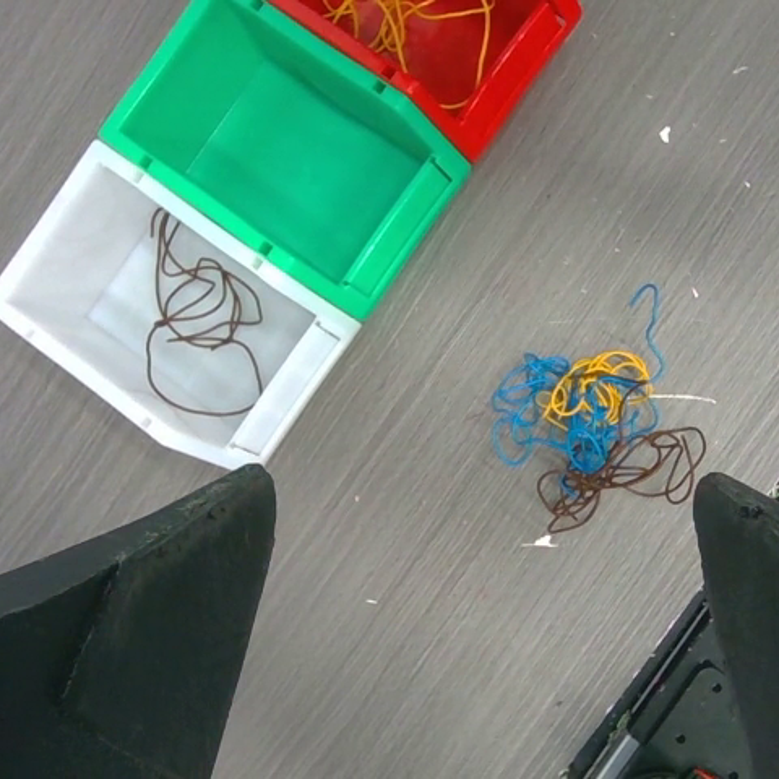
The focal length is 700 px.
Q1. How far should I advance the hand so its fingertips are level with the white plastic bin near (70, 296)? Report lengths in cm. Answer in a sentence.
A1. The fingertips would draw level with the white plastic bin near (70, 296) after a forward move of 26cm.

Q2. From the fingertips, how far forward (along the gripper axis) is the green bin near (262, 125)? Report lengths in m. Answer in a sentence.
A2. Projected onto the approach axis, the distance from the fingertips to the green bin near (262, 125) comes to 0.37m.

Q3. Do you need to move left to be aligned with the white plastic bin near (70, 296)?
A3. yep

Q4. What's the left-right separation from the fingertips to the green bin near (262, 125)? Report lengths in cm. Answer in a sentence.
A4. Seen from the wrist camera, the green bin near (262, 125) is offset from the fingertips by 16cm left.

